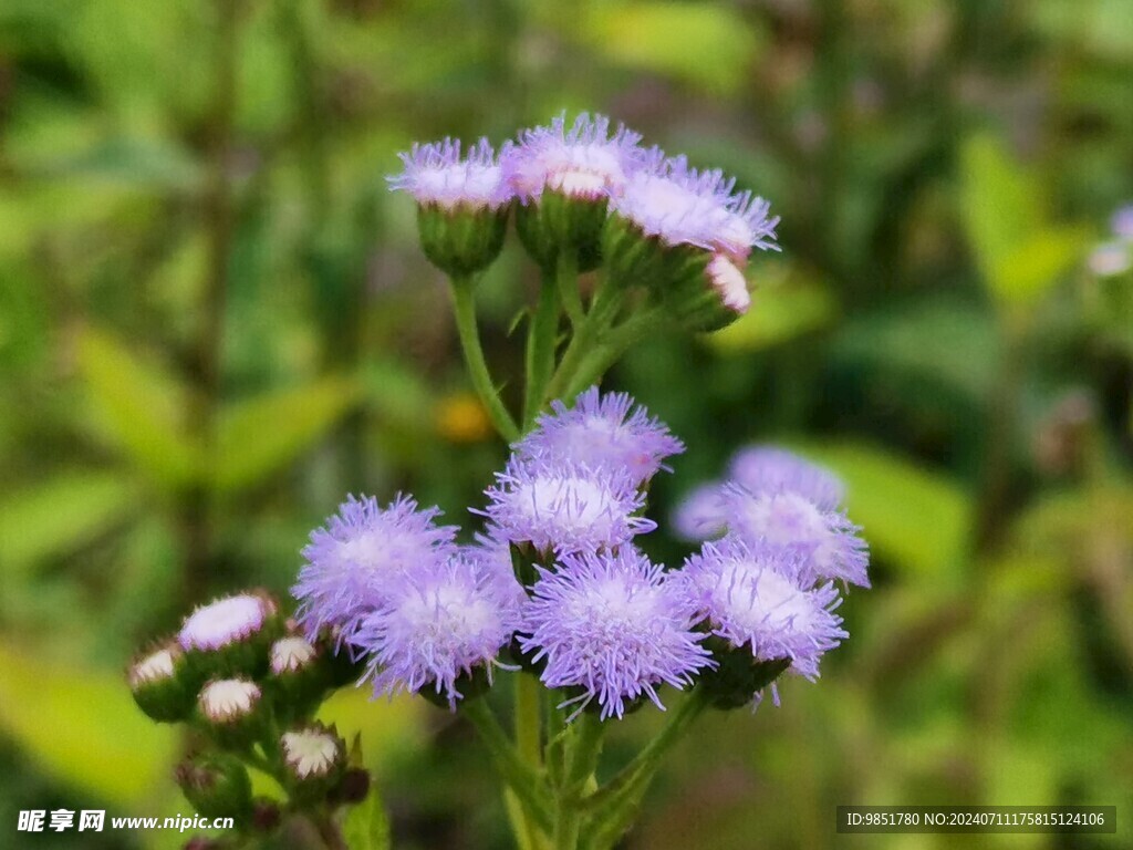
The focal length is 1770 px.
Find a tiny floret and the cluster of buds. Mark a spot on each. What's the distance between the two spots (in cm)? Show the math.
Tiny floret: pixel (613, 630), depth ~ 7.5 cm
Cluster of buds: pixel (594, 216), depth ~ 8.5 cm
Offset across the image ~ 1.9 cm
Depth offset = 8.5 - 7.5 = 1.0 cm
Straight-line distance = sqrt(offset across the image**2 + depth offset**2) = sqrt(1.9**2 + 1.0**2) = 2.1 cm
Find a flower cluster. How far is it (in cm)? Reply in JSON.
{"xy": [589, 573], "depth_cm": 7.7}
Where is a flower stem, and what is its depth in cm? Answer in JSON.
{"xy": [478, 359], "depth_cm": 8.7}
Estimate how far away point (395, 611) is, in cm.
7.8
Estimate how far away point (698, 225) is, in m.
0.084
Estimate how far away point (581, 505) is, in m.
0.078
